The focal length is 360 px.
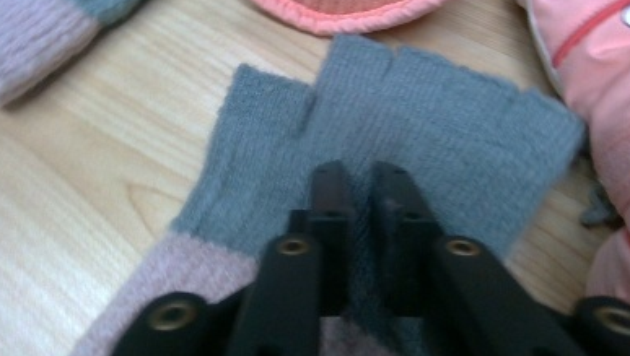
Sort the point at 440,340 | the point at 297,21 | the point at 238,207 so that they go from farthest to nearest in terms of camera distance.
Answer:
the point at 297,21, the point at 238,207, the point at 440,340

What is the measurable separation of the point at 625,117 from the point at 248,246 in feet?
0.36

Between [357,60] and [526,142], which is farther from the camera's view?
[357,60]

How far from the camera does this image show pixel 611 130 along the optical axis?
4.00 inches

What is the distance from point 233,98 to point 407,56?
6.0 cm

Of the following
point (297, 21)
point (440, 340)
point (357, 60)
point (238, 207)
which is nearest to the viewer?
point (440, 340)

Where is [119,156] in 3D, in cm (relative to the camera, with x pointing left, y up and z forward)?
(7.1, 0.8, 13.0)

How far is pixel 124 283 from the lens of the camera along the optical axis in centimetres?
10.9

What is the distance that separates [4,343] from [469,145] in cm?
14.6

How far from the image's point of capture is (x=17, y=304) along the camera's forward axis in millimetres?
109

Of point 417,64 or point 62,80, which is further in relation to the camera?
point 62,80

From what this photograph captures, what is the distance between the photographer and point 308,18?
14.4 cm

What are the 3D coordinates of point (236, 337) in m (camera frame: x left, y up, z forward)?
(0.011, -0.022, 0.048)

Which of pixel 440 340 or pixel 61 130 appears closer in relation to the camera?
pixel 440 340

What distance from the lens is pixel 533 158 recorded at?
0.313 ft

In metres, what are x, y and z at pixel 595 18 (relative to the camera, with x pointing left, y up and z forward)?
(-0.089, 0.051, 0.110)

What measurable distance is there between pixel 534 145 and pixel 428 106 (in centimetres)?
3.1

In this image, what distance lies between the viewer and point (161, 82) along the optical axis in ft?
0.47

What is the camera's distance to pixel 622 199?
0.291ft

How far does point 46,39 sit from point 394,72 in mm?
133

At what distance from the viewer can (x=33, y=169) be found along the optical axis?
0.13 metres

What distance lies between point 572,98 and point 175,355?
12.2cm

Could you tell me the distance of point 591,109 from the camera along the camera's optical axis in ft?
0.34
